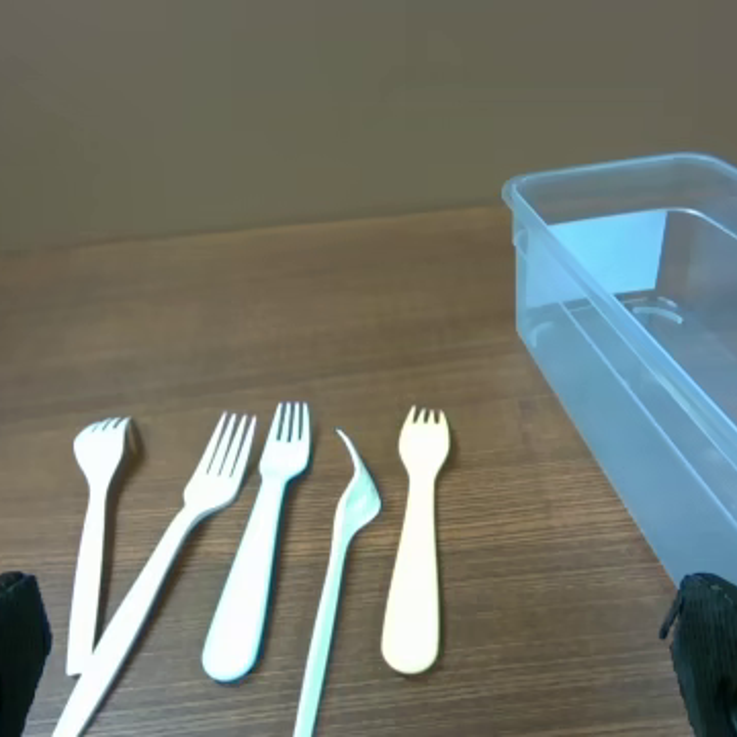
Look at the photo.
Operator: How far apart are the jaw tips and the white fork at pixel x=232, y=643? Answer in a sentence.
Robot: Right now, the white fork at pixel x=232, y=643 is 195 mm from the gripper tips.
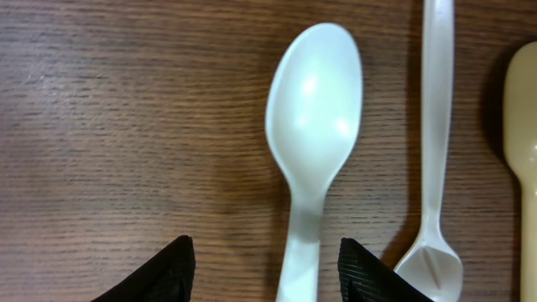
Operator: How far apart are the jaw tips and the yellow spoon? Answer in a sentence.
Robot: Right now, the yellow spoon is 110 mm from the gripper tips.
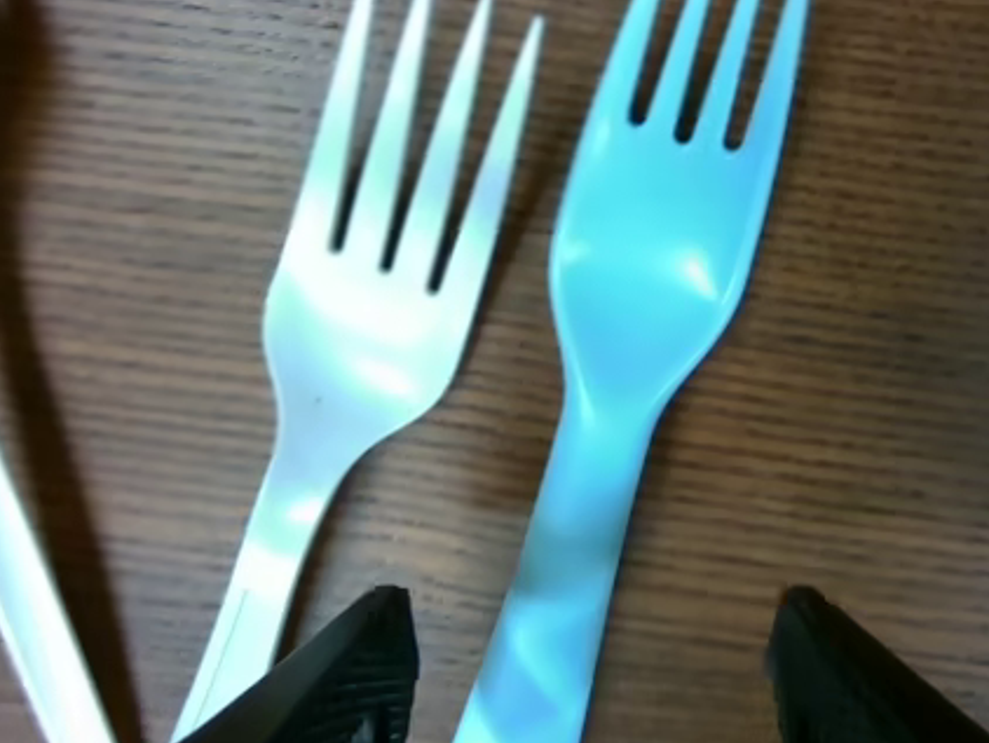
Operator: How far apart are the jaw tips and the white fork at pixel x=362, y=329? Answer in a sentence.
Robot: Right now, the white fork at pixel x=362, y=329 is 49 mm from the gripper tips.
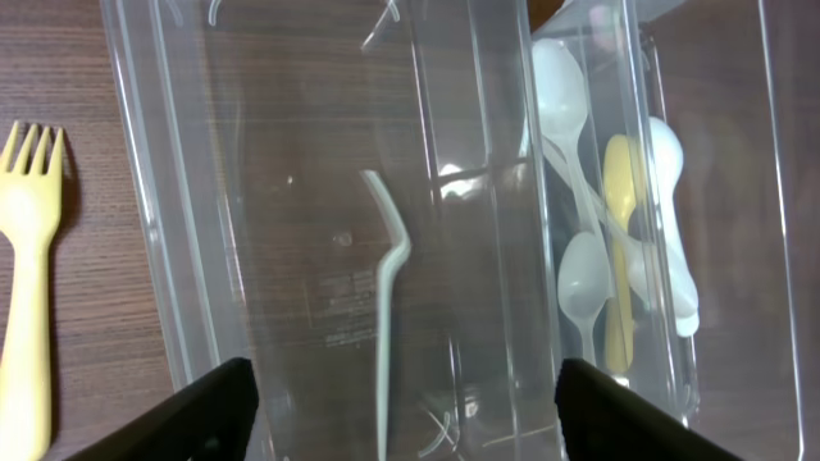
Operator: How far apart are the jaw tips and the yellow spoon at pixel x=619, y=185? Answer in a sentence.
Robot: Right now, the yellow spoon at pixel x=619, y=185 is 234 mm from the gripper tips.
